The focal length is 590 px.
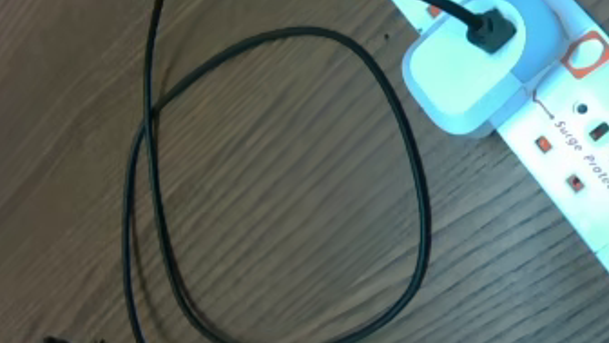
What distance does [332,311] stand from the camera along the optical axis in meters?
0.339

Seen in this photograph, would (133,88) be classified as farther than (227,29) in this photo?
Yes

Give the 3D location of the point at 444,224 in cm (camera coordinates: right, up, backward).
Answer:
(7.5, -2.8, -30.5)

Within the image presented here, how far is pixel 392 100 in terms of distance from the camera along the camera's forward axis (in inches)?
12.72

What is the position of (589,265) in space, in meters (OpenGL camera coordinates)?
(0.136, -0.045, -0.265)

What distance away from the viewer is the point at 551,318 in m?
0.274

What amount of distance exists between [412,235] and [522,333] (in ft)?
0.247

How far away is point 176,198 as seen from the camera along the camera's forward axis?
1.326 feet

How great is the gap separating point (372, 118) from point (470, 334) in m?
0.128

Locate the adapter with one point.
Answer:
(473, 60)

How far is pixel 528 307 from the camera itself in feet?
0.920

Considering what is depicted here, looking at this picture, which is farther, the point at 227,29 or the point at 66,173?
the point at 66,173

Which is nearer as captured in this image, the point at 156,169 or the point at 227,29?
the point at 227,29

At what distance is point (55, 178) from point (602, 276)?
1.270ft

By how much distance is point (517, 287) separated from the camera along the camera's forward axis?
0.283 metres

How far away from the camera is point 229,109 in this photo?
38.4 cm

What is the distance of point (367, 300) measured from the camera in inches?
12.90

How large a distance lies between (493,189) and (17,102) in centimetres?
38.6
